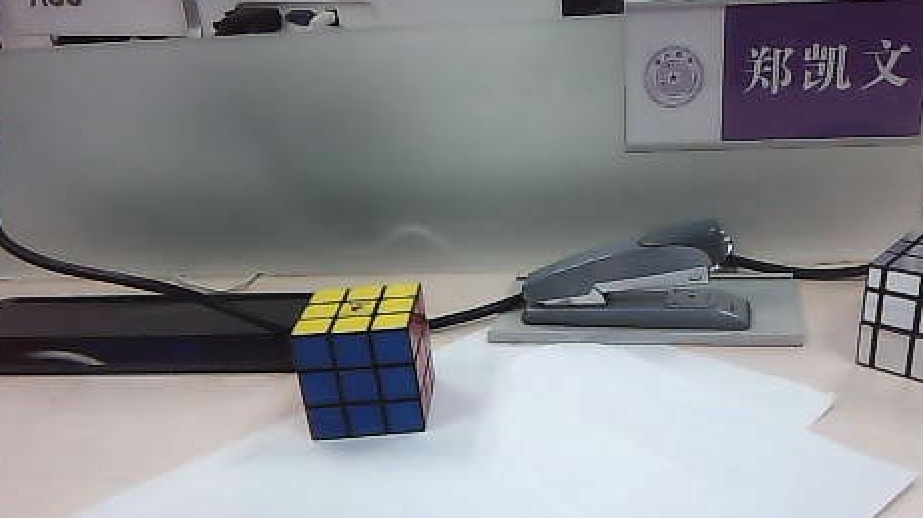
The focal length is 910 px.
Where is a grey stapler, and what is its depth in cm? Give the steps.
Location: (649, 280)
Opposite edges: (635, 326), (637, 239)
Apparent size = √((637 − 635)² + (326 − 239)²) = 87 px
Actual size ≈ 5.0 cm
Depth = focal length × actual size / apparent size = 910 × 5.0 / 87 = 52.3 cm
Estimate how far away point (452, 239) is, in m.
0.64
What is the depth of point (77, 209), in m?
0.66
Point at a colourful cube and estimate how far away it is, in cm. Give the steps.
Location: (360, 340)
Opposite edges: (356, 288), (369, 434)
Apparent size = √((369 − 356)² + (434 − 288)²) = 147 px
Actual size ≈ 7.5 cm
Depth = focal length × actual size / apparent size = 910 × 7.5 / 147 = 46.4 cm
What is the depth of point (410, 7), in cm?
69.6
